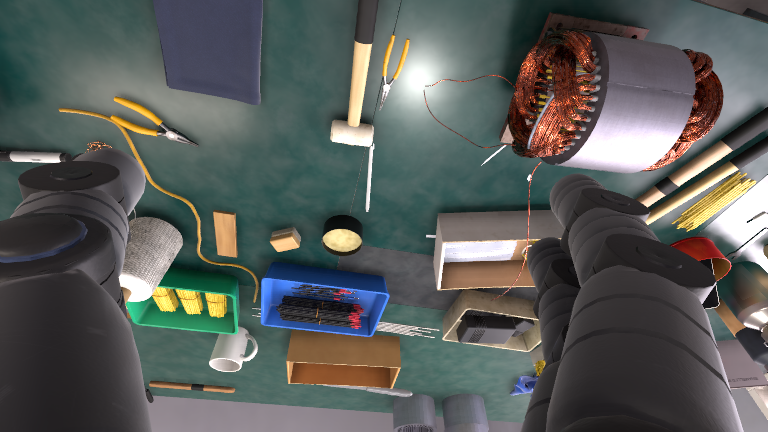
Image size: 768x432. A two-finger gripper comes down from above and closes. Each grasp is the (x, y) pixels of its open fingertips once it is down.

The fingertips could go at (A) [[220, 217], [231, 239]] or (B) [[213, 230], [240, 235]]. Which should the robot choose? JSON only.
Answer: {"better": "B", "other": "too_narrow"}

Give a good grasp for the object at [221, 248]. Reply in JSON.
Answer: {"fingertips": [[211, 231], [242, 235]]}

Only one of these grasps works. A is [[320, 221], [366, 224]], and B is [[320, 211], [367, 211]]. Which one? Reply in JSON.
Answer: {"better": "A", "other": "slips"}

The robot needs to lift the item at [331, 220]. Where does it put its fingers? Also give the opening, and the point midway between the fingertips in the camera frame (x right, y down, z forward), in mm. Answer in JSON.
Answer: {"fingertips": [[321, 220], [366, 224]], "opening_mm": 87, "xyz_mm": [-78, 13, 736]}

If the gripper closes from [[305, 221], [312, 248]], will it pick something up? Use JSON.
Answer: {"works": false, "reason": "misses"}

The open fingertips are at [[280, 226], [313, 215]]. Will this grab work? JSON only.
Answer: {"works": false, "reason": "slips"}

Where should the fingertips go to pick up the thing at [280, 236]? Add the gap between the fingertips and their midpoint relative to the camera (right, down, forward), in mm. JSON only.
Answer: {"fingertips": [[267, 235], [305, 236]], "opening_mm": 77, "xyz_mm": [-197, 41, 763]}

